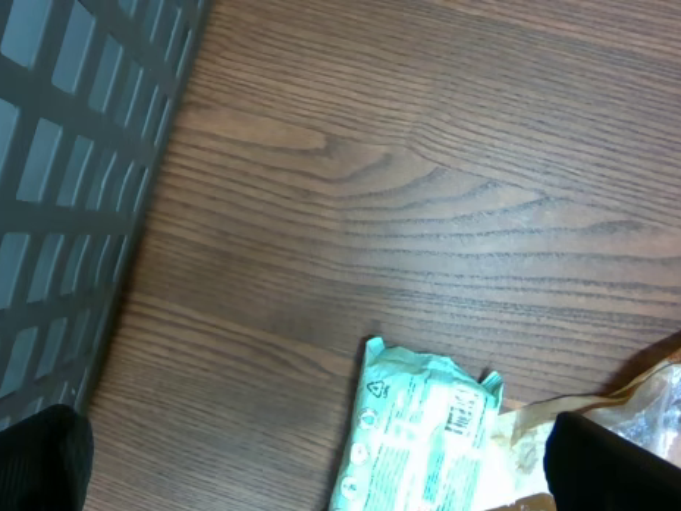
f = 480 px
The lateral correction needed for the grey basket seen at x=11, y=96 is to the left.
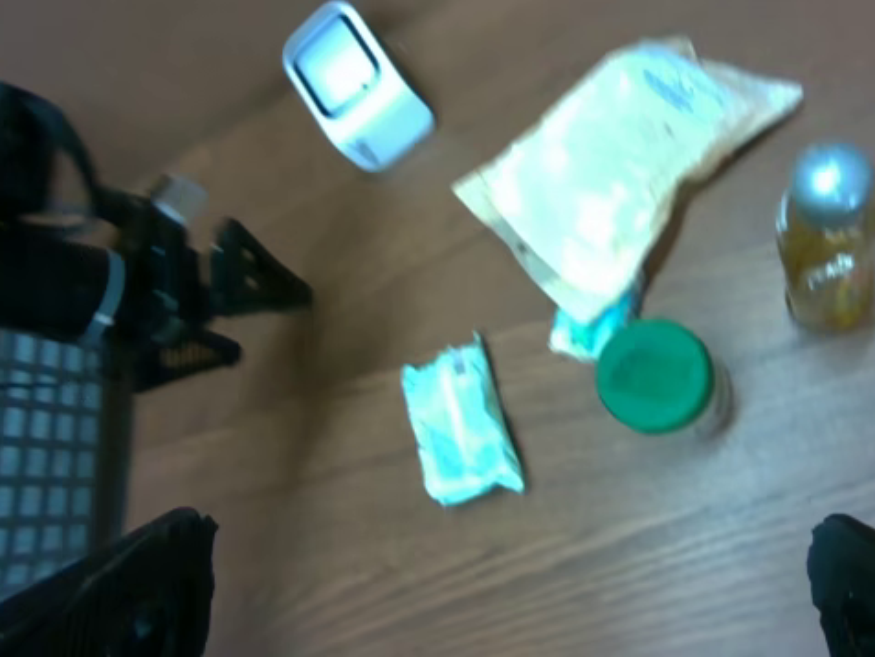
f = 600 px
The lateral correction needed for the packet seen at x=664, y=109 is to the right.
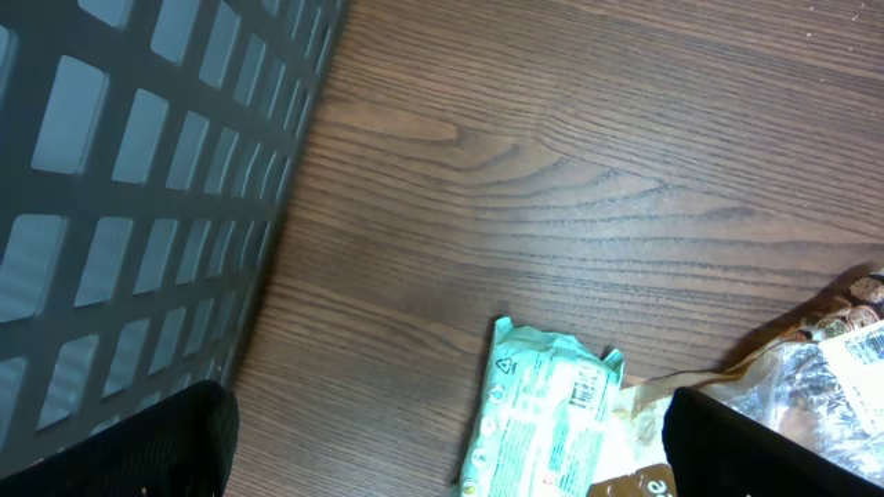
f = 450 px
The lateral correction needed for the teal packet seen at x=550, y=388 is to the right.
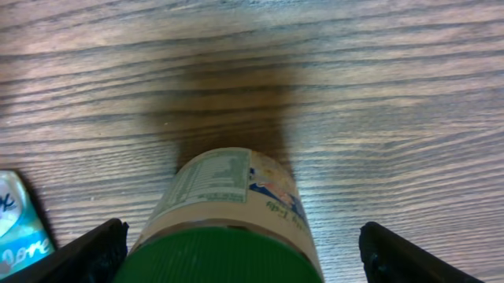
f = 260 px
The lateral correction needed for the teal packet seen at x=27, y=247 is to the left.
